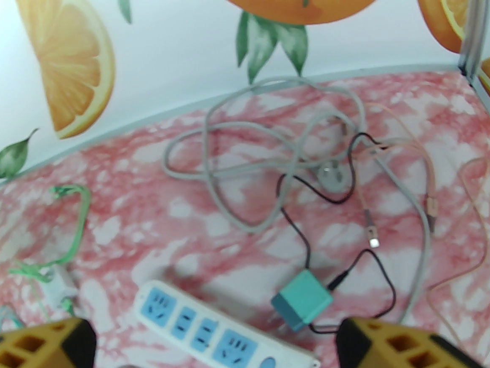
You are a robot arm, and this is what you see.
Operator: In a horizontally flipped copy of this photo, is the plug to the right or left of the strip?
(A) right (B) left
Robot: (B) left
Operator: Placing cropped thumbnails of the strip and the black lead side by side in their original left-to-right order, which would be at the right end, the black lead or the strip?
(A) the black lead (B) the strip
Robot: (A) the black lead
